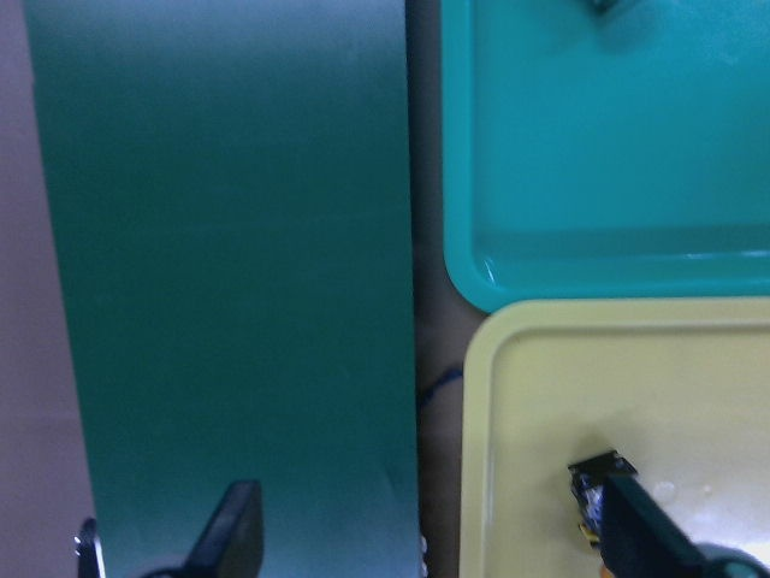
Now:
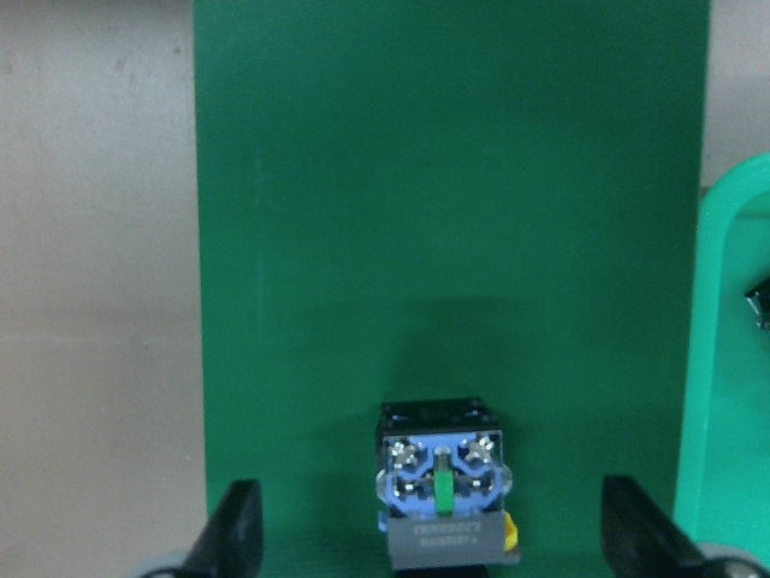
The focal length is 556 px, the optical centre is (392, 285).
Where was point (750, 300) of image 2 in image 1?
out of view
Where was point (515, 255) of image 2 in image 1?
out of view
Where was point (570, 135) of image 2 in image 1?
out of view
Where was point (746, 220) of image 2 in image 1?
out of view
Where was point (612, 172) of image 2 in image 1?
out of view
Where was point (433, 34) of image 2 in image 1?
out of view
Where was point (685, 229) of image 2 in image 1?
out of view
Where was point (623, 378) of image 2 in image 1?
out of view
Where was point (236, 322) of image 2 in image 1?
out of view
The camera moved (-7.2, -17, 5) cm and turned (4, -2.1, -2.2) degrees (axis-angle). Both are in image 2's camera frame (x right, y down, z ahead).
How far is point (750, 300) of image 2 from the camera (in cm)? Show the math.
Match in image 1: out of view, so can't triangulate
Depth ≈ 23.7 cm
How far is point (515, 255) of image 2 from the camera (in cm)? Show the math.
Match in image 1: out of view, so can't triangulate
Depth ≈ 16.4 cm
